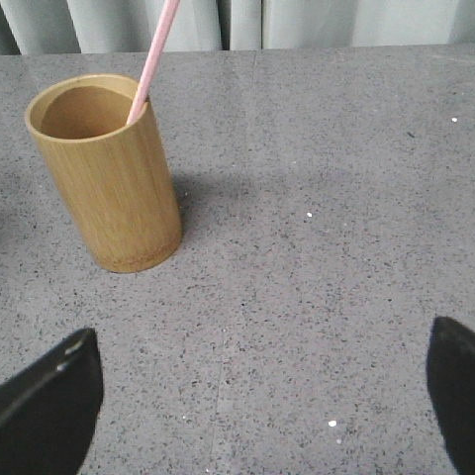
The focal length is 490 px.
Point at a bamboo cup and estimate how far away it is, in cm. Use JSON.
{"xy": [111, 174], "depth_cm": 31.0}
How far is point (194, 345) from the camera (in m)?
0.34
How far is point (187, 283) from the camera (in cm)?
37.5
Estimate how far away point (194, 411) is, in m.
0.31
